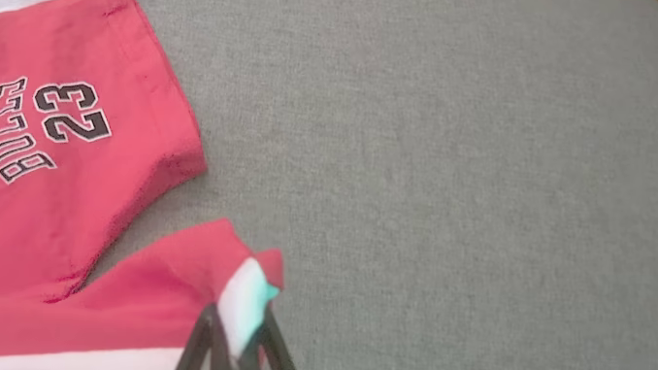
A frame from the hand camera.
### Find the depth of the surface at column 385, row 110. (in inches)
Approximately 11.5 inches.

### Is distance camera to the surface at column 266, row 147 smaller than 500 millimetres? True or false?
True.

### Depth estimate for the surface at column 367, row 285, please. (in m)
Approximately 0.240 metres.

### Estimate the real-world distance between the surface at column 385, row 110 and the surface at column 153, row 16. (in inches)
Approximately 5.8 inches.

